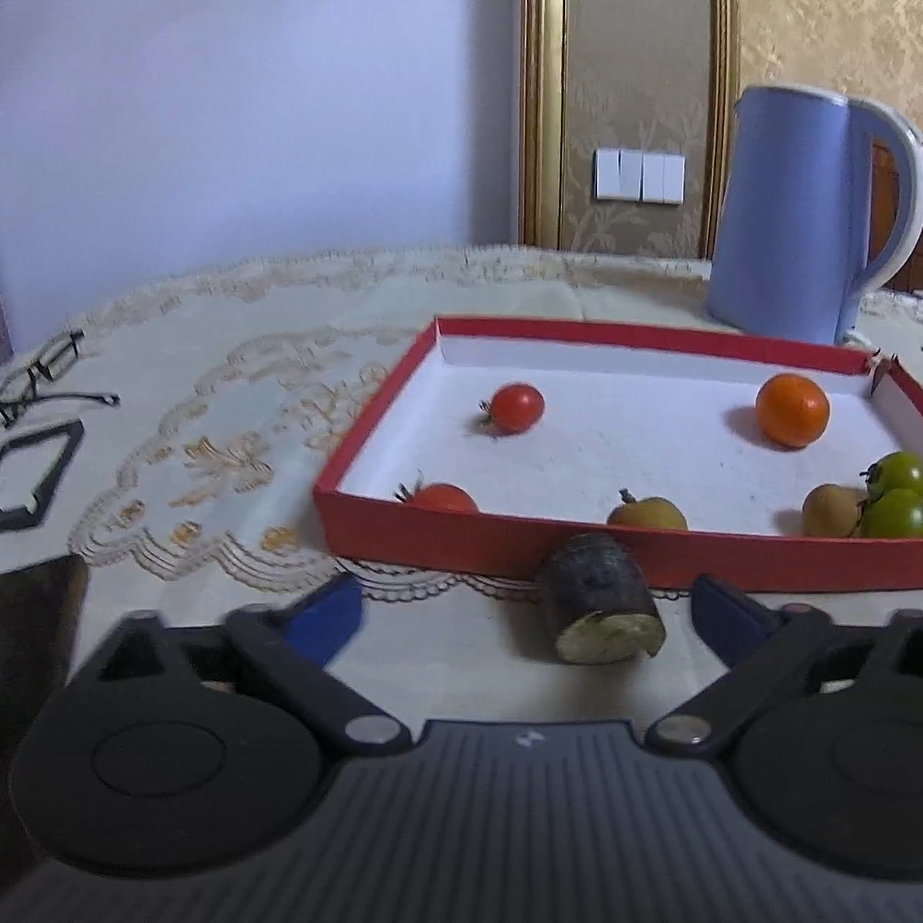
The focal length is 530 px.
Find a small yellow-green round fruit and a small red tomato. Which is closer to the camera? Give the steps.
Small yellow-green round fruit: pixel (829, 510), depth ≈ 19.7 cm
Small red tomato: pixel (514, 408), depth ≈ 26.2 cm
Comparison: 19.7 < 26.2
Closer to the camera: small yellow-green round fruit
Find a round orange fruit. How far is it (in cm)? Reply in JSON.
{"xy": [794, 408], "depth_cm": 25.5}
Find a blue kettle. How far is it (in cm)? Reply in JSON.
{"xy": [790, 273], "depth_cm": 38.3}
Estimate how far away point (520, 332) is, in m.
0.33
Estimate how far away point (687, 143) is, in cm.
81.3
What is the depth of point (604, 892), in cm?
3.7
